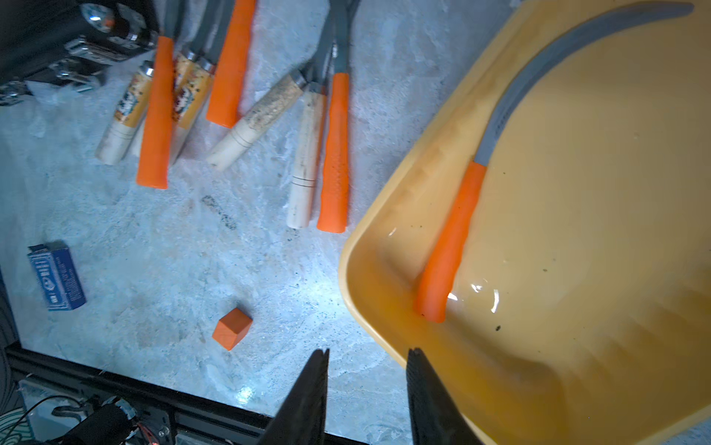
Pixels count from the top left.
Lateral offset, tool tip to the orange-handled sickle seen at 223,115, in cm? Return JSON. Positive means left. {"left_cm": 14.9}
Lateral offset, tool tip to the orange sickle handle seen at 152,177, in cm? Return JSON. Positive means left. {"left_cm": 21.9}
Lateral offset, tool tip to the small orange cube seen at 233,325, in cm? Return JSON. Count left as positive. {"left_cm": 16.2}
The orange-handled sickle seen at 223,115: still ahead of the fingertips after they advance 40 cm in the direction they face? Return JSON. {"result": false}
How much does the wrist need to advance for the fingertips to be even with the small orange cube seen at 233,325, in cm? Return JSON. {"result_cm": 15.8}
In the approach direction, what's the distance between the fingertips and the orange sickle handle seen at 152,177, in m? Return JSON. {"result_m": 0.184}
